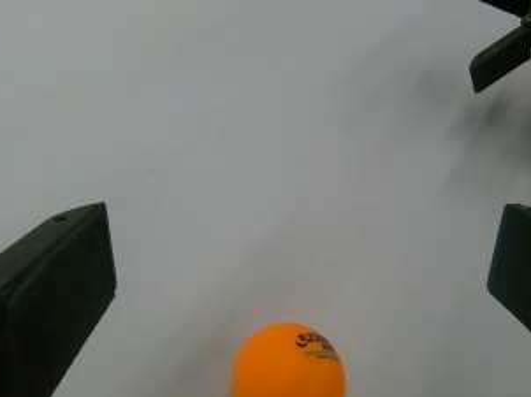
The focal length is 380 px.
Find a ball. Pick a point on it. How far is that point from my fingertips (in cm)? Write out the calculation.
Where the fingertips would meet: at (294, 217), depth ≈ 11.2 cm
Ball: at (289, 373), depth ≈ 12.1 cm
Forward = object depth - fingertip depth = 12.1 - 11.2 = 0.9 cm
Right of the fingertips ≈ -0.1 cm
Down from the fingertips ≈ 4.9 cm
Straight-line distance = sqrt(forward^2 + right^2 + down^2) = sqrt(0.9^2 + (-0.1)^2 + 4.9^2) = 5.0 cm
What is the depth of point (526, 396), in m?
0.165
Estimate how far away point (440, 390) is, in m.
0.161
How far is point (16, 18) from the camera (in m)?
0.271
